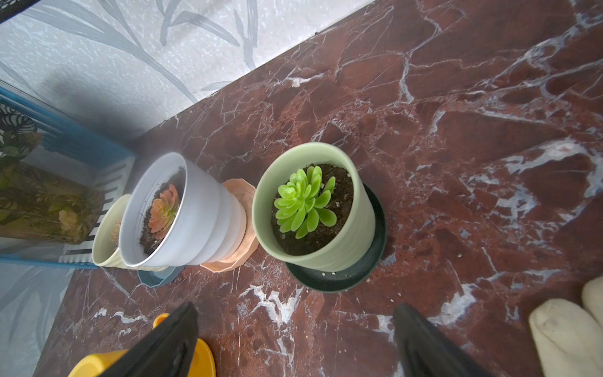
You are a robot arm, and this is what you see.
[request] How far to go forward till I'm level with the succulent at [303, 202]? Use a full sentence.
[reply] Only counting the approach direction, the succulent at [303, 202] is forward of the fingertip plane by 10.2 centimeters.
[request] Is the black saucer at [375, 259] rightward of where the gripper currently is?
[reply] yes
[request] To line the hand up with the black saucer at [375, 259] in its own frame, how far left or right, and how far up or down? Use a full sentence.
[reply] Aligning the claw with the black saucer at [375, 259] in the tool frame takes 8.0 centimeters to the right and 6.6 centimeters down.
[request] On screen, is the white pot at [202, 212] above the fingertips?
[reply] Yes.
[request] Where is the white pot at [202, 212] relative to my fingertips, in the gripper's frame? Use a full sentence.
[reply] The hand-frame displacement from the fingertips to the white pot at [202, 212] is 10.3 centimeters to the left, 3.8 centimeters down and 13.6 centimeters forward.
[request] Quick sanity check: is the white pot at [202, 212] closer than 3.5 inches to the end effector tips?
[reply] no
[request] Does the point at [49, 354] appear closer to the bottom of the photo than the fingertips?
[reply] Yes.
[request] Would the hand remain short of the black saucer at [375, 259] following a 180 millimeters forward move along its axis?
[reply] no
